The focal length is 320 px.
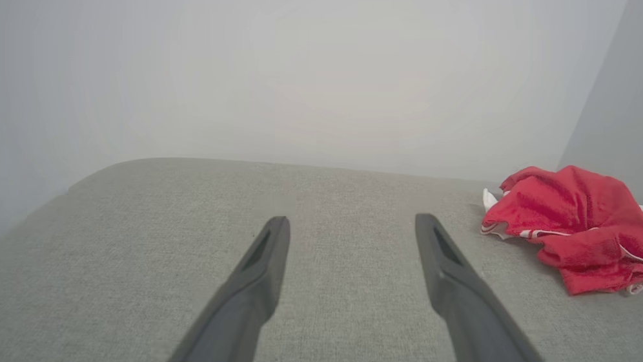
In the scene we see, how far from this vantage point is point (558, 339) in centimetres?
24.0

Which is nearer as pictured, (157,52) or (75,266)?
(75,266)

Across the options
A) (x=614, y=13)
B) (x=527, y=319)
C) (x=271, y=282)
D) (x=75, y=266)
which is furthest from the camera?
(x=614, y=13)

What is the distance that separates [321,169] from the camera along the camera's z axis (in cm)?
49.5

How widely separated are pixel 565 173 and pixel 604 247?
10.2cm

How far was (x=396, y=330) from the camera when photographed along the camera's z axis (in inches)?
9.80

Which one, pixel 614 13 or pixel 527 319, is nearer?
pixel 527 319

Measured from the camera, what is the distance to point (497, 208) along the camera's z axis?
33.8 cm

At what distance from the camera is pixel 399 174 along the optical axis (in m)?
0.488

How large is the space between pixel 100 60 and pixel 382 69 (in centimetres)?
55.4

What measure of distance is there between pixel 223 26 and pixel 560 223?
2.082 feet

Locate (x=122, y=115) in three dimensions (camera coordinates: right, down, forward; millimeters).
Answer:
(-413, -138, 695)

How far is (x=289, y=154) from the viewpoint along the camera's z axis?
728mm

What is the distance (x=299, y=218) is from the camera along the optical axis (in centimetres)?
37.1

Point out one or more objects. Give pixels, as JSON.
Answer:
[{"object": "garment", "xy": [581, 225]}]

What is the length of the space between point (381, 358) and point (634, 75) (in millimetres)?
847

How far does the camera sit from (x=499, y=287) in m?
0.282

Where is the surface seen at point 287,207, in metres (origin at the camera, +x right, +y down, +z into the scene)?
(-0.040, 0.032, 0.391)
